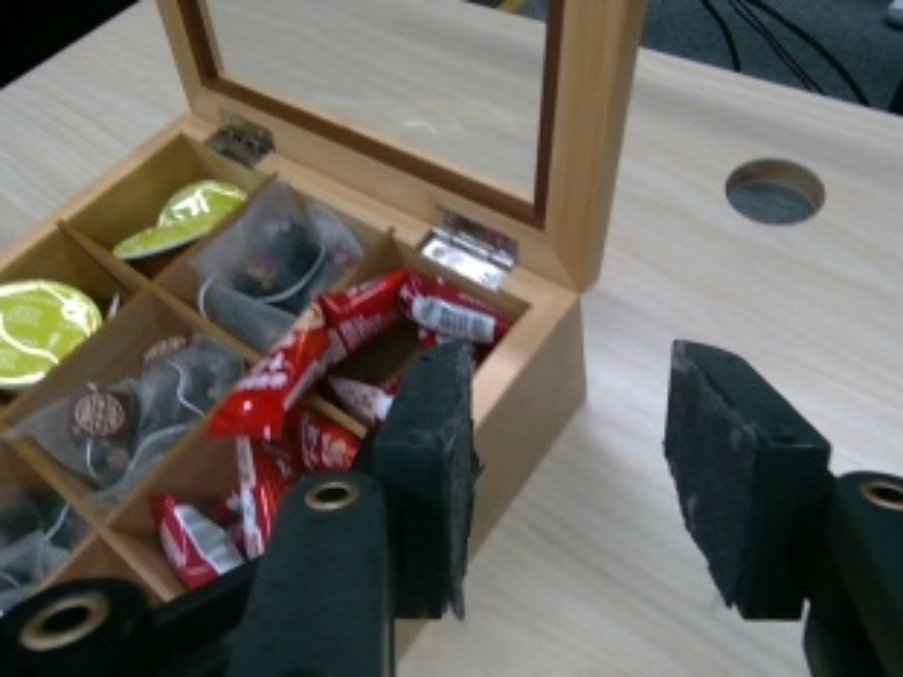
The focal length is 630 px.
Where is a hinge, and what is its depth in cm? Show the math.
Position in the image: (468, 245)
Opposite edges: (459, 274), (483, 227)
Size in the image = sqrt((483 - 459)^2 + (274 - 227)^2) = 53 px
Physical size: about 1.9 cm
Distance from the camera = focal length * physical size / size in the image = 630 * 1.9 / 53 = 22.6 cm
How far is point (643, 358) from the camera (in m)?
0.29
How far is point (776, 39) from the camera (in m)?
1.41
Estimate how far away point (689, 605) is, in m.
0.23
